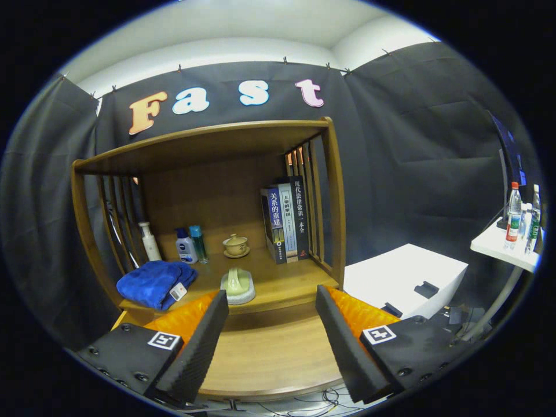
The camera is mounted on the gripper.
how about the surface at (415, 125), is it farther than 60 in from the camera No
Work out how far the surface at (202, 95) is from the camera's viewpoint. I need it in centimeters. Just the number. 83.9
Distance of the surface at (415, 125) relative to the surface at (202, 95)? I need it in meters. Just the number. 1.290
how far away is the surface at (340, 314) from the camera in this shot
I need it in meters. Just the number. 0.092
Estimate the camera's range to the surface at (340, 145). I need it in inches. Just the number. 43.1
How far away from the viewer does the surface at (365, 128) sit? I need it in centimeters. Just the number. 114.7
